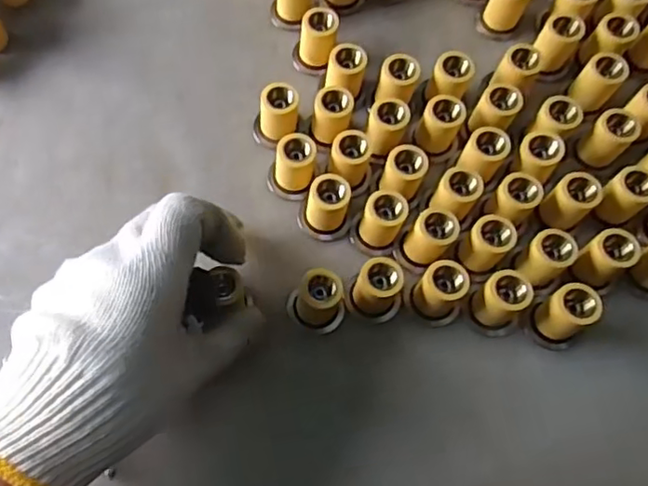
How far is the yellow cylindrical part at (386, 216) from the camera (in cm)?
33.7
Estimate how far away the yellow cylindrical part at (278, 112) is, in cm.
36.4
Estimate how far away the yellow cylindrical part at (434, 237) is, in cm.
33.1
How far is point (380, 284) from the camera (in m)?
0.312
